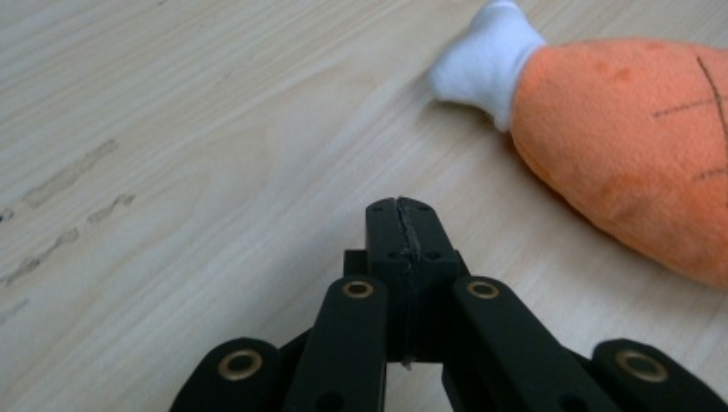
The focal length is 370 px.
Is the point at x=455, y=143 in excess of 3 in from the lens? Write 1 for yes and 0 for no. 1
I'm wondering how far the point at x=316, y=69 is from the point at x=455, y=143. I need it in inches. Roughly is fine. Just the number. 3
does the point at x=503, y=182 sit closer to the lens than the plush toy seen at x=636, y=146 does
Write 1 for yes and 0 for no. 0
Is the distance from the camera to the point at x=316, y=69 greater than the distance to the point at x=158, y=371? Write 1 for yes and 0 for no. 1
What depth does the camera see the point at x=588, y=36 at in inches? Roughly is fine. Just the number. 7
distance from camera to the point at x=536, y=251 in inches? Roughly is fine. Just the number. 6
